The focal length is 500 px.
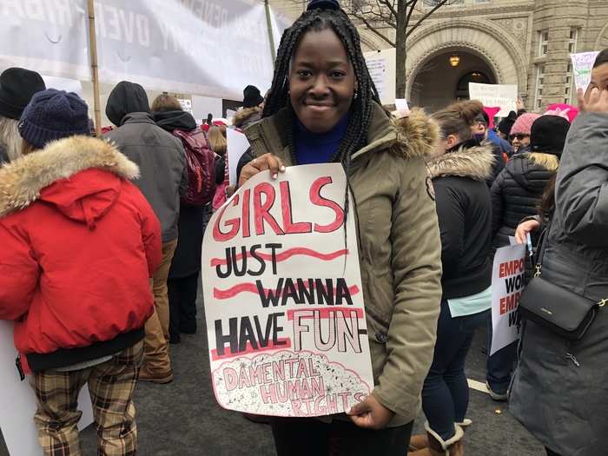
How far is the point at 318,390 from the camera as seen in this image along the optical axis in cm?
144

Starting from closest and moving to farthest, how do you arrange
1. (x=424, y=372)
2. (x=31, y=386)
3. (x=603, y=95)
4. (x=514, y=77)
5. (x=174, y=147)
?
1. (x=424, y=372)
2. (x=603, y=95)
3. (x=31, y=386)
4. (x=174, y=147)
5. (x=514, y=77)

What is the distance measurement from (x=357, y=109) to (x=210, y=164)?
2.84m

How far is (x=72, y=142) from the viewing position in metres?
1.95

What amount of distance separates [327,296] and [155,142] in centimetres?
242

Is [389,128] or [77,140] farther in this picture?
[77,140]

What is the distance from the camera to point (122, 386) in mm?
2232

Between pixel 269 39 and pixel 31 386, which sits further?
pixel 269 39

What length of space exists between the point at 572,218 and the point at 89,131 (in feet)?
6.67

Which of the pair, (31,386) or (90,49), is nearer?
(31,386)

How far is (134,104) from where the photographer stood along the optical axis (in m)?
3.58

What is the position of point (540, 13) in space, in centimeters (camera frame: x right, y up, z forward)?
(822, 745, 1719)

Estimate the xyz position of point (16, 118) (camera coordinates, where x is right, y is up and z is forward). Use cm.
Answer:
(-155, 59, 267)

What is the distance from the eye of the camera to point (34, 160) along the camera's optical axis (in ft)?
6.08

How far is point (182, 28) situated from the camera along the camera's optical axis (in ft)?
11.3

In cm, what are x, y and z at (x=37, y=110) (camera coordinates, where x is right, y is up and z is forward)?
(-111, 49, 207)

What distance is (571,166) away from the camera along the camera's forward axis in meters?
1.71

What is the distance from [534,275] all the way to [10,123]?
268 centimetres

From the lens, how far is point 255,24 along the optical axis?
4.30m

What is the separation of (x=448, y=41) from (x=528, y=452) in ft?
58.1

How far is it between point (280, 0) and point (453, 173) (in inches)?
720

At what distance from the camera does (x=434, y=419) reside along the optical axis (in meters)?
2.52

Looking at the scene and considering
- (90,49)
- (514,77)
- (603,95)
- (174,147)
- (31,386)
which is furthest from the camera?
(514,77)
